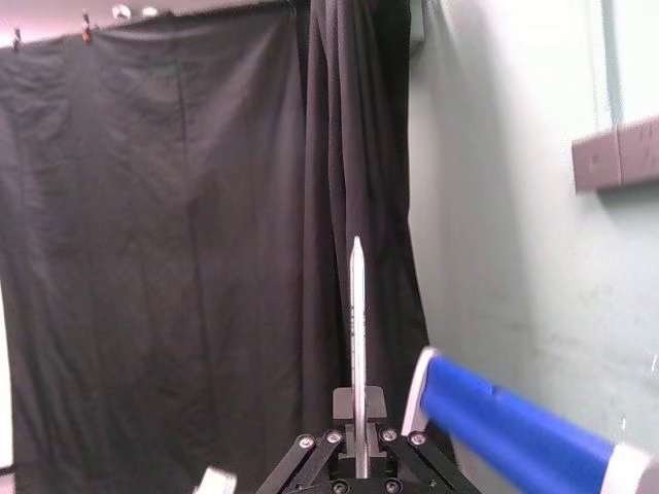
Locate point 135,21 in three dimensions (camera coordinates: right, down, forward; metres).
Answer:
(-0.632, -0.742, 1.279)

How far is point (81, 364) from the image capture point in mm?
1268

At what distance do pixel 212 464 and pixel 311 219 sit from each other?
799 millimetres

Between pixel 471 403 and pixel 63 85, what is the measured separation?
1537mm

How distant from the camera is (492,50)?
0.923m

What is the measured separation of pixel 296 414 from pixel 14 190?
1.164 m

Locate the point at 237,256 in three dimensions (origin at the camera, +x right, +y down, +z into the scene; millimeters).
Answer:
(-291, 10, 1228)

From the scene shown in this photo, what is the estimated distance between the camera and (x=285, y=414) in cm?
112.9

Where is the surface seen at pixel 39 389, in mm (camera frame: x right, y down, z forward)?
(-948, 439, 1295)

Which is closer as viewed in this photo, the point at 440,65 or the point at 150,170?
the point at 440,65

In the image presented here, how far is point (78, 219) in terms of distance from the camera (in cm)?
129.0

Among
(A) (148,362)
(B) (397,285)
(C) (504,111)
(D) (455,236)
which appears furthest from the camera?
(A) (148,362)

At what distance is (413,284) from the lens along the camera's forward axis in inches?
41.10

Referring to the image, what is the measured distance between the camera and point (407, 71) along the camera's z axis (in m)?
1.131

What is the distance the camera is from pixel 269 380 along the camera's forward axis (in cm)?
116.8

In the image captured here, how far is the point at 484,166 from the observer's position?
98.6 cm

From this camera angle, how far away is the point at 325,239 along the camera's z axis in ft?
3.479

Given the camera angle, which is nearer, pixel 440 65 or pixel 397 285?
pixel 397 285

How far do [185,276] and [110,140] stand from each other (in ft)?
1.639

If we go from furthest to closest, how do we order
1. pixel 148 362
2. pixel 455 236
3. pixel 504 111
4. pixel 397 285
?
pixel 148 362, pixel 455 236, pixel 397 285, pixel 504 111

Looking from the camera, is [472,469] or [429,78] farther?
[429,78]

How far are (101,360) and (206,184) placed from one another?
64.7 cm

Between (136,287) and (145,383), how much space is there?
11.77 inches
